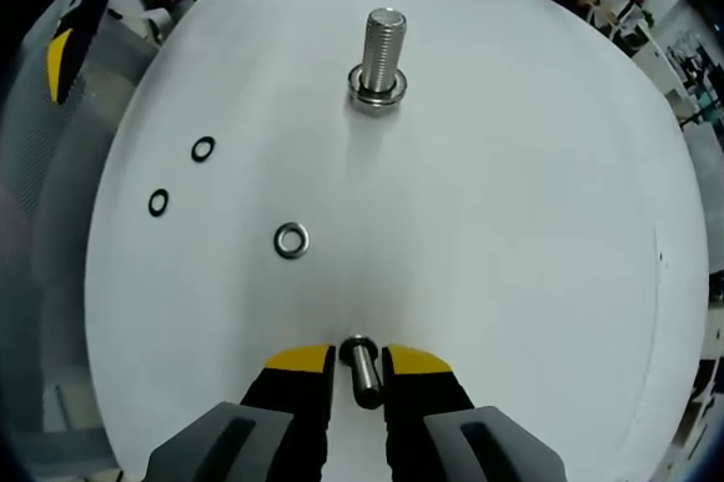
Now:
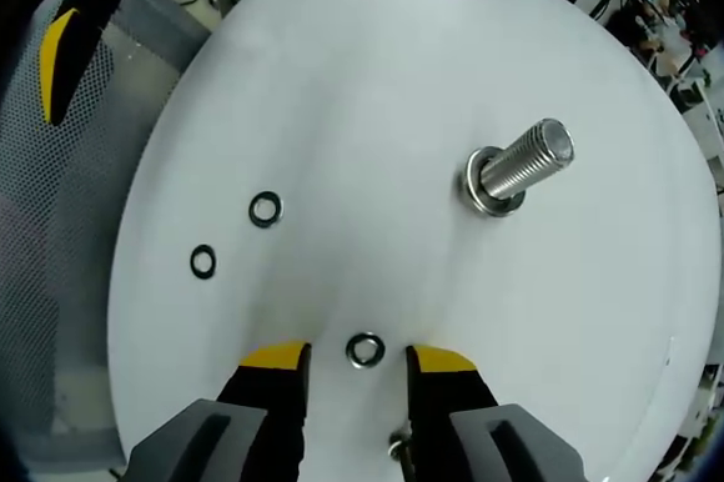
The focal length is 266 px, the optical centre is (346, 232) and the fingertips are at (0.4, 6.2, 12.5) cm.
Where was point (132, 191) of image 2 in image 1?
[100, 191]
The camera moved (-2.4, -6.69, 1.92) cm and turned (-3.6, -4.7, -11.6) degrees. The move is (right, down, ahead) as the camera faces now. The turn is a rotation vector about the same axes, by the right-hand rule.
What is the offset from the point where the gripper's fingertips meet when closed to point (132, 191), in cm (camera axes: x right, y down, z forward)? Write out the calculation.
Match in image 1: (100, 191)
Lens distortion: too large to triangulate
Depth ≈ 14.2 cm
Right of the camera ≈ -15.2 cm
Down from the camera ≈ -2.9 cm
From the fingertips = (right, down, depth) − fingertips = (-15.2, -2.9, 14.2) − (0.4, 6.2, 12.5) = (-15.6, -9.1, 1.7) cm
Would the fingertips close on that exact spot? no
